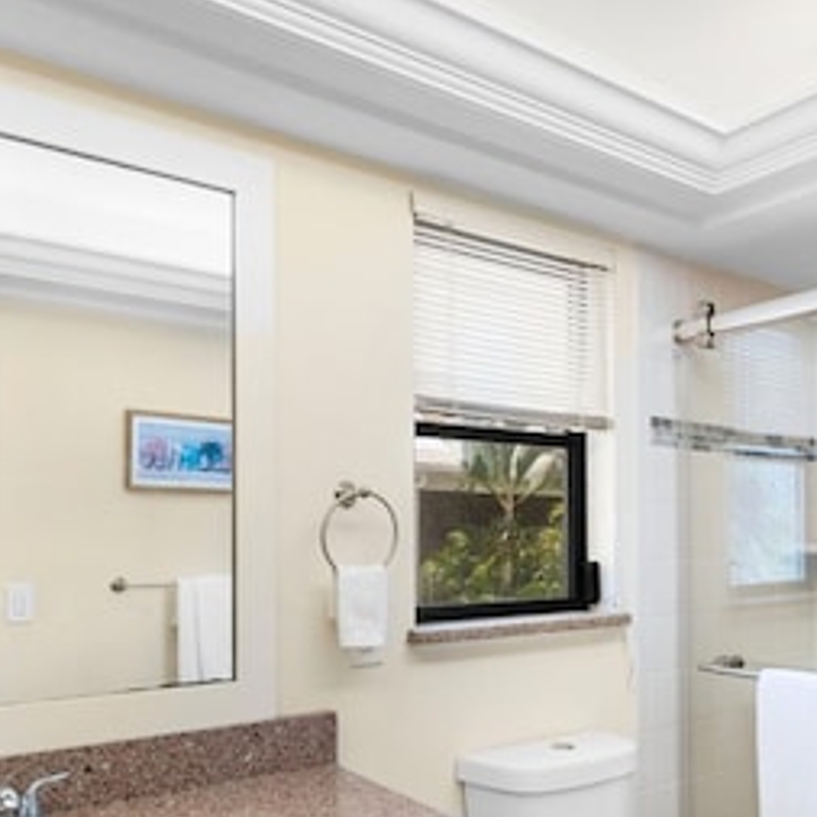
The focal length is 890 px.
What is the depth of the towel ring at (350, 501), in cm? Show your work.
Opposite edges: (338, 482), (338, 571)
Physical size ≈ 17.9 cm
Apparent size = 571 − 482 = 89 px
Distance = focal length × physical size ÷ apparent size = 890 × 17.9 ÷ 89 = 179.0 cm
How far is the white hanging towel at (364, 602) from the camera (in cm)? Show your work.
Opposite edges: (361, 565), (361, 651)
Physical size ≈ 16.6 cm
Apparent size = 651 − 565 = 86 px
Distance = focal length × physical size ÷ apparent size = 890 × 16.6 ÷ 86 = 171.8 cm
